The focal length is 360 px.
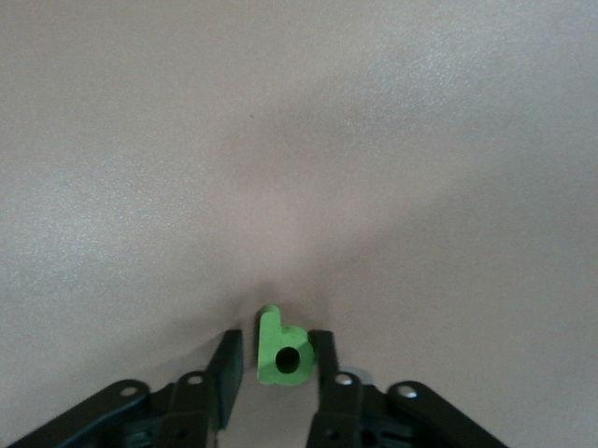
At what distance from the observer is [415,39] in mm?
144

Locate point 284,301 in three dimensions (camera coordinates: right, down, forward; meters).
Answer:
(-0.008, 0.031, 0.156)

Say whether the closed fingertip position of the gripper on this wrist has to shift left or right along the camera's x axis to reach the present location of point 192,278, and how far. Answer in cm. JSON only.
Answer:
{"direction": "left", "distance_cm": 3.6}

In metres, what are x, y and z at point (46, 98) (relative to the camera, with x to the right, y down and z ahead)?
(-0.099, -0.050, 0.139)

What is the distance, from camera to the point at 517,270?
0.526ft

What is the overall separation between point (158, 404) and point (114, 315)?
57 mm

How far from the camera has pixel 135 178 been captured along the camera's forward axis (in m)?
0.145

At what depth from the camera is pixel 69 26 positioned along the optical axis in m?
0.136

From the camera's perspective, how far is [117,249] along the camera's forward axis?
0.149m

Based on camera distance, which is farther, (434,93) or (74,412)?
(434,93)

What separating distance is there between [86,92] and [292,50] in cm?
8.2

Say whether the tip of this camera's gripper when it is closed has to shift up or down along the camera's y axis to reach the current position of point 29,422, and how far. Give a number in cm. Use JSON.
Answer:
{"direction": "down", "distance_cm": 2.3}

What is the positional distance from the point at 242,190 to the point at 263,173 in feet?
0.037

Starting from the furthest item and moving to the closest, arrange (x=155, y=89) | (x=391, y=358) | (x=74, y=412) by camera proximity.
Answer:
(x=391, y=358) → (x=155, y=89) → (x=74, y=412)

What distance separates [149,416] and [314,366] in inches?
2.92

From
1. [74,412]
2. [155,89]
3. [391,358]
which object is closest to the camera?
[74,412]

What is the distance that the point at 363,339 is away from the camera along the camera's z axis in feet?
0.527

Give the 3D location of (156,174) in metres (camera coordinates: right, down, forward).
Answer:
(-0.059, -0.022, 0.145)

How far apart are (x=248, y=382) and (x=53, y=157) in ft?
0.405

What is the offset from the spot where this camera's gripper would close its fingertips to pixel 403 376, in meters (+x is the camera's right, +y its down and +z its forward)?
(0.056, 0.006, 0.000)

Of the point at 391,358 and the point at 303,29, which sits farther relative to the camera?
the point at 391,358

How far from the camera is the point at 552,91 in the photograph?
0.150m

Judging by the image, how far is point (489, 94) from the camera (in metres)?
0.149

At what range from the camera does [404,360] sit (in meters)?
0.163

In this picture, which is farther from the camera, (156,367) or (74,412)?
(156,367)

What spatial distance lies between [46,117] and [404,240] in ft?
0.500

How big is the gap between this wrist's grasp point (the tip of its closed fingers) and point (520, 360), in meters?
0.112
